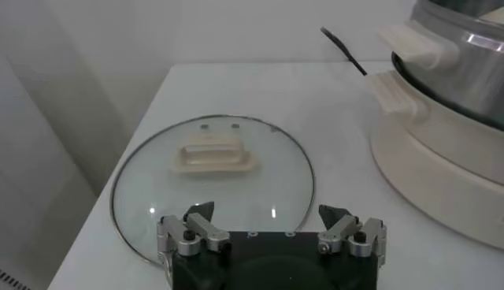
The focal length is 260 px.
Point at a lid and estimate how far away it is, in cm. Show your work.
Location: (228, 160)
Endpoints: (110, 206), (307, 159)
Size in pixels = sqrt((307 - 110)^2 + (206 - 159)^2) = 203 px
Physical size ≈ 27.9 cm
Distance = focal length * physical size / size in pixels = 260 * 27.9 / 203 = 35.7 cm
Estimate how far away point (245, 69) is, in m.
0.609
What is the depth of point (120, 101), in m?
0.706
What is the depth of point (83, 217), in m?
0.695
